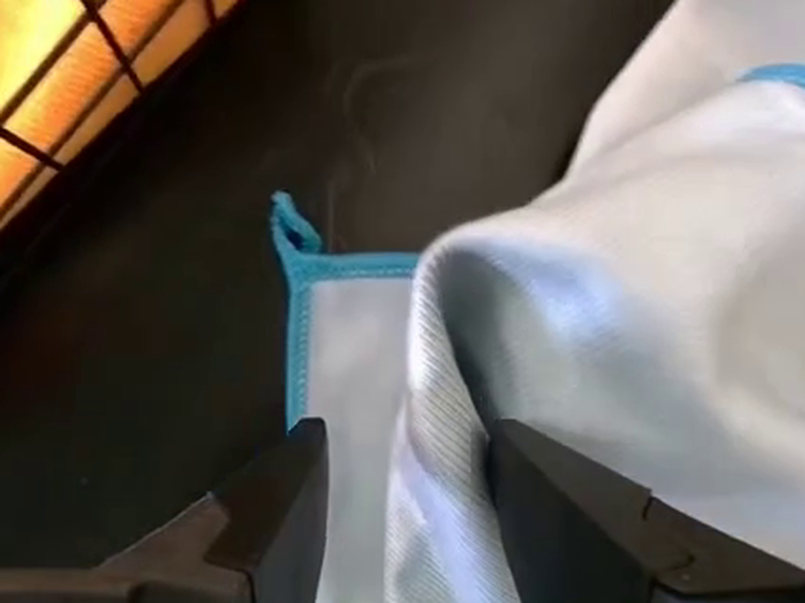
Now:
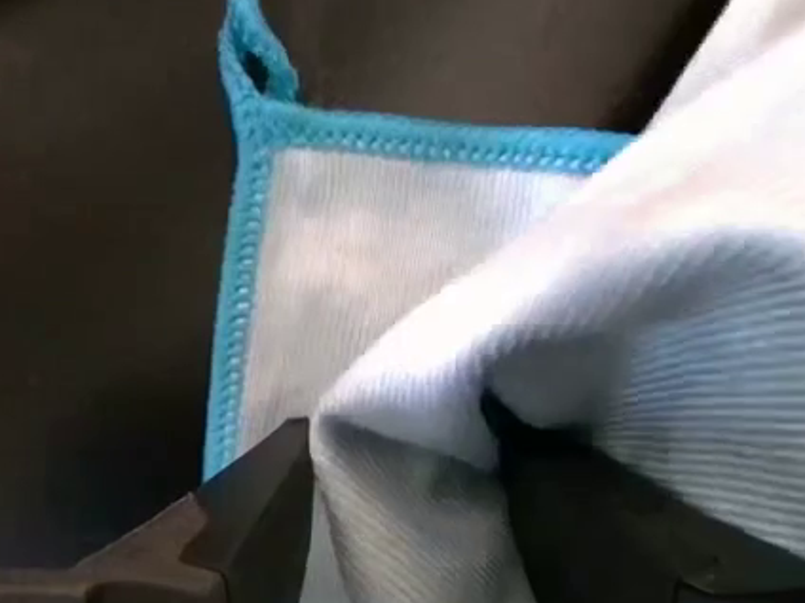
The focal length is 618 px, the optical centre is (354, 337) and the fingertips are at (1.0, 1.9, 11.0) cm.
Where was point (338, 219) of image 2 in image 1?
[357, 320]
